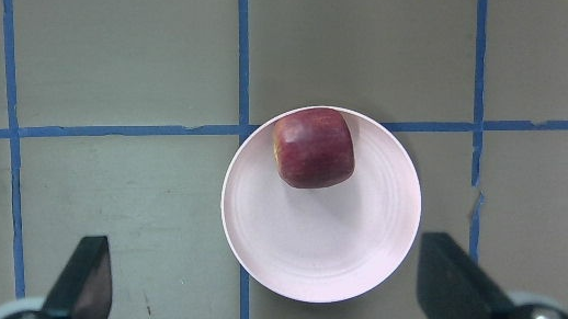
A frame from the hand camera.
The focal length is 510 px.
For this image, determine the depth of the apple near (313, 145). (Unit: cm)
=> 45.2 centimetres
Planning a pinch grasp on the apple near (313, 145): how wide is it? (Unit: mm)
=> 70 millimetres
